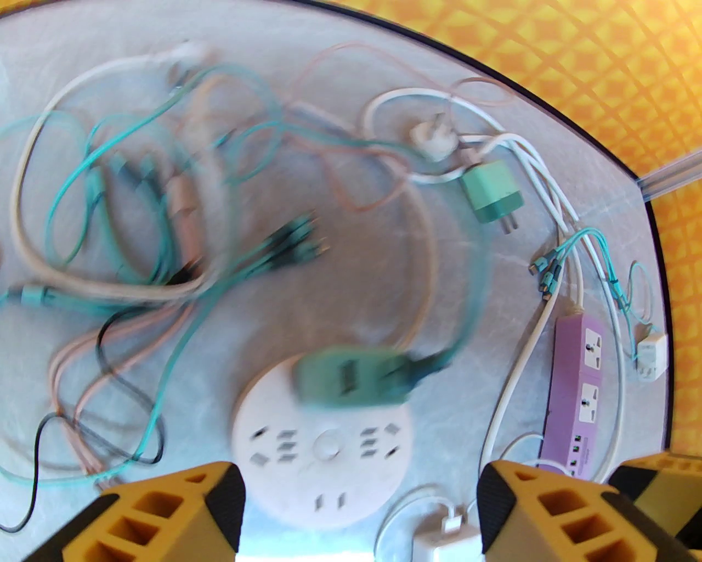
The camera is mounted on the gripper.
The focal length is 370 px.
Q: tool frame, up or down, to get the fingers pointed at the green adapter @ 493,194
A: up
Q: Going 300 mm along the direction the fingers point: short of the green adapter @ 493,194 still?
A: no
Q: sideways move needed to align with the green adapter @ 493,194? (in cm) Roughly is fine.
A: right by 13 cm
